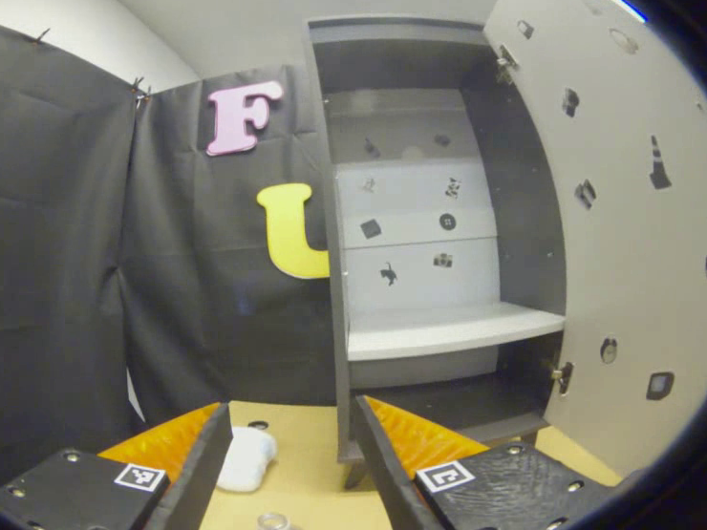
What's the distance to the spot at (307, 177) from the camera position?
0.915 metres
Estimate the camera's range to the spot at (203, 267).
0.886 metres
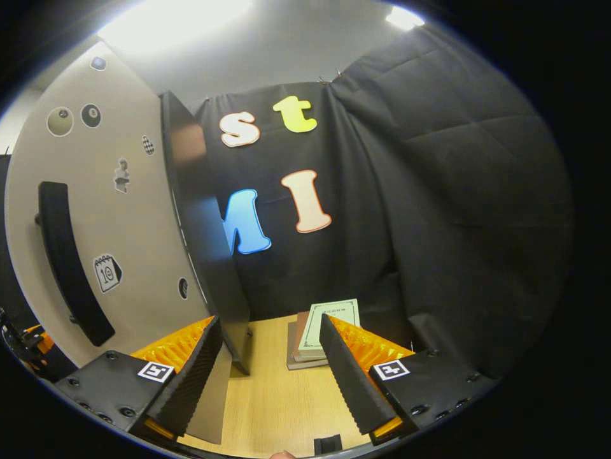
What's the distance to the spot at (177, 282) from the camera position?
0.298 metres
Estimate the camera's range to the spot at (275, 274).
0.865 metres
